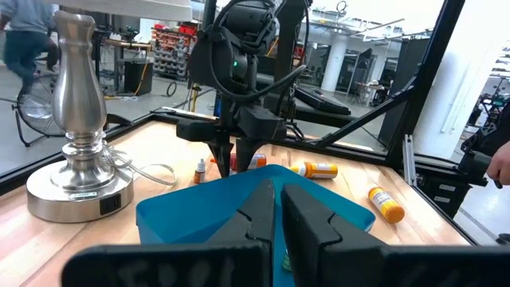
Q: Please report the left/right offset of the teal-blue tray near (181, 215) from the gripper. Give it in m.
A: left: 0.106
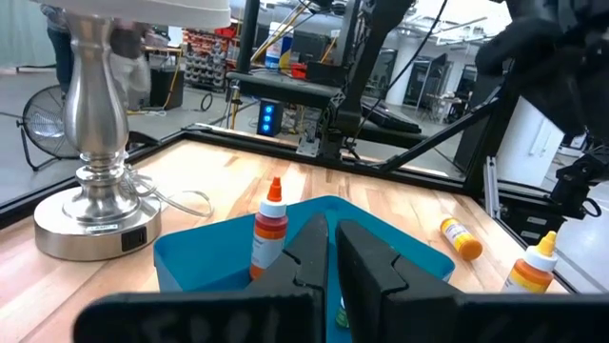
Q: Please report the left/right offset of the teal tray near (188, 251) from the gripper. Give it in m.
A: left: 0.132
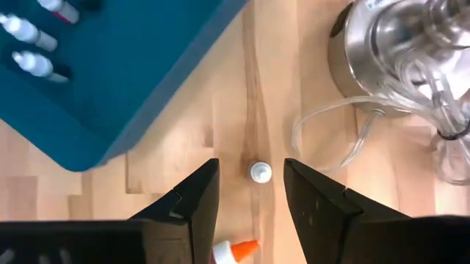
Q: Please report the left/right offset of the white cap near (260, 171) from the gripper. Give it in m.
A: right: 0.011
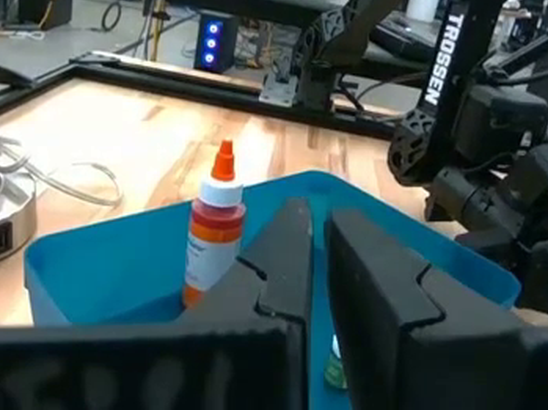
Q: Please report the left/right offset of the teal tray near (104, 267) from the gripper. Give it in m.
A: left: 0.119
